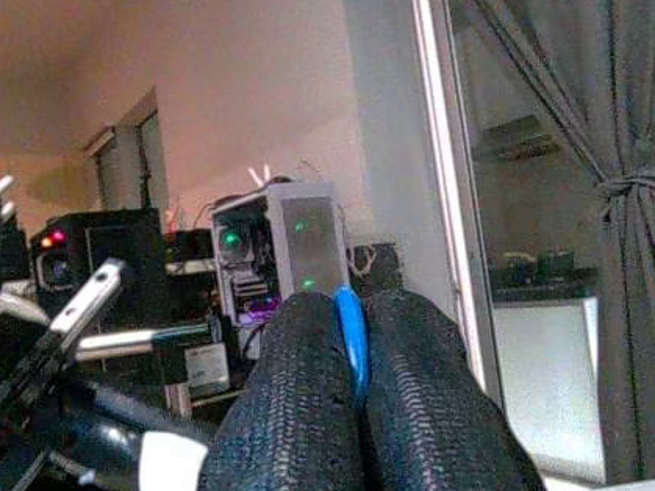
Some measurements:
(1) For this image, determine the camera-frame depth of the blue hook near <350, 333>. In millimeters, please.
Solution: 79mm
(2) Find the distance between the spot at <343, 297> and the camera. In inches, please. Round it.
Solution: 3in
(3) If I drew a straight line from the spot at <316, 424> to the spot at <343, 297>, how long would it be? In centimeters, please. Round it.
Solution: 3cm
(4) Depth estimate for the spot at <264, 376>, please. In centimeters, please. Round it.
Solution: 7cm
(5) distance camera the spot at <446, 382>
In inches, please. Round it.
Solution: 3in
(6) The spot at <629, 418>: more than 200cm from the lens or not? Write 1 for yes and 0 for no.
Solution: 0
